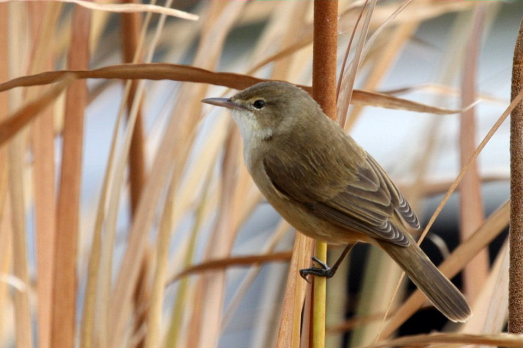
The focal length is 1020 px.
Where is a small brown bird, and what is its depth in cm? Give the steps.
Position in the image: (330, 184)
Edges: (237, 94), (468, 316)
Size in the image = sqrt((468 - 237)**2 + (316 - 94)**2) = 320 px
True size ~ 12.5 cm
Depth = focal length * true size / size in the image = 1020 * 12.5 / 320 = 39.8 cm
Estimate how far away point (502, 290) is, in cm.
32.4
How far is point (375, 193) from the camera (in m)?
0.401
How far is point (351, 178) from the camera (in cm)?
39.8
